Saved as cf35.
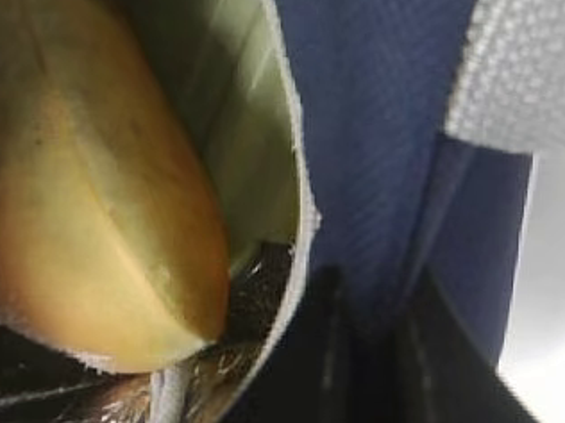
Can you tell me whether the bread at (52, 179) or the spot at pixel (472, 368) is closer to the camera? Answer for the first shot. spot at pixel (472, 368)
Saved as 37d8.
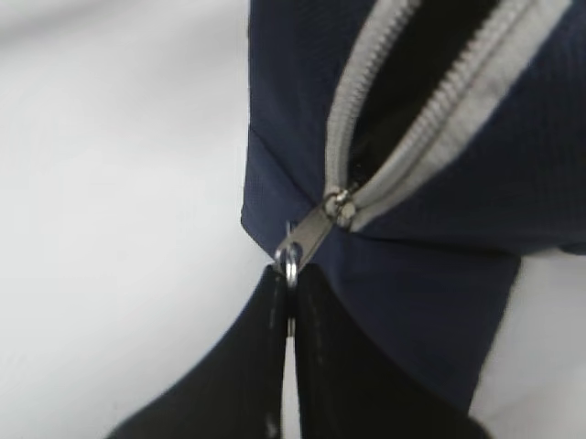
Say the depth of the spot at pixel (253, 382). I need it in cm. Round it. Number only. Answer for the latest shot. 7
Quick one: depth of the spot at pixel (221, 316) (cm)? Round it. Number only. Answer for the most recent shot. 21
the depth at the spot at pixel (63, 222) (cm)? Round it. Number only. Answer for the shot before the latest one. 19
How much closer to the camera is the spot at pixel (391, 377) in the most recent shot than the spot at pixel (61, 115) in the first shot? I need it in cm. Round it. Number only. 12
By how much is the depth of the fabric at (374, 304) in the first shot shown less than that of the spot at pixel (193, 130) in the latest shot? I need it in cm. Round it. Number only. 19
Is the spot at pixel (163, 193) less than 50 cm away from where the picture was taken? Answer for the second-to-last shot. Yes.
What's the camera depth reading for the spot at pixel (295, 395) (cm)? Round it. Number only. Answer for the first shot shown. 9
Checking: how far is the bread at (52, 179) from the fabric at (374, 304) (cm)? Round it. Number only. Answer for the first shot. 10
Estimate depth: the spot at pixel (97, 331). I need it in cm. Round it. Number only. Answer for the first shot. 20
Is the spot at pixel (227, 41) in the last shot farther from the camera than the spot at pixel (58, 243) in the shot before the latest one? Yes.
